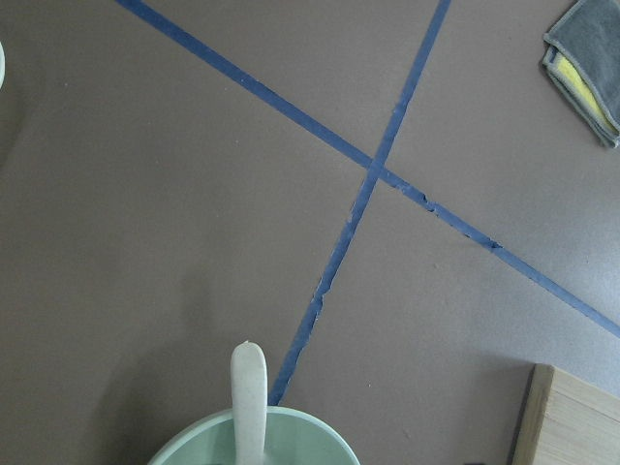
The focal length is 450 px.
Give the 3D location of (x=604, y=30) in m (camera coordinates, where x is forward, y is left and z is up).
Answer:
(0.446, -0.294, 0.204)

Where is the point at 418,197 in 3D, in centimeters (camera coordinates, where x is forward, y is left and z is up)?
(35.1, -8.5, 3.0)

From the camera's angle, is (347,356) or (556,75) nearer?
(347,356)

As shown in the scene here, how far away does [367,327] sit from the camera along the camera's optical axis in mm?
323

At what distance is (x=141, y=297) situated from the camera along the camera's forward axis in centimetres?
26.4

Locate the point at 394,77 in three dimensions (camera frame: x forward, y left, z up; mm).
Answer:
(352, -66, 123)

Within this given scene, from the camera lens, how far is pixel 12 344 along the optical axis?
236 millimetres

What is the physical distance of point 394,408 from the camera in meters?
0.326

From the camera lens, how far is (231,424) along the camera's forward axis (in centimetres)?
24.7

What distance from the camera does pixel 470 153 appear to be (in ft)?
1.237

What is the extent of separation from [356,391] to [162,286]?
151 millimetres

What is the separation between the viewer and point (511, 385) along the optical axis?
0.373m

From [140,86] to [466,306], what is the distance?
0.936ft

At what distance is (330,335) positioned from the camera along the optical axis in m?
0.311

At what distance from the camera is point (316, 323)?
307mm

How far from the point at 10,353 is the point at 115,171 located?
11.2 centimetres

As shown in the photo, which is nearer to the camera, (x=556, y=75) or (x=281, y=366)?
(x=281, y=366)

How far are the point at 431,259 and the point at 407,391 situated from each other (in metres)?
0.101

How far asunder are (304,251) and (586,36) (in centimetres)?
36.3

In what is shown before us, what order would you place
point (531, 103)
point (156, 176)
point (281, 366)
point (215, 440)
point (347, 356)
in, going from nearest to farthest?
point (215, 440) < point (156, 176) < point (281, 366) < point (347, 356) < point (531, 103)

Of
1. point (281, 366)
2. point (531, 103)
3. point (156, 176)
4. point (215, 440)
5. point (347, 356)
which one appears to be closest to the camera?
point (215, 440)

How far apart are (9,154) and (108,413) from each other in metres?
0.152

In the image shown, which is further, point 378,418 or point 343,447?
point 378,418
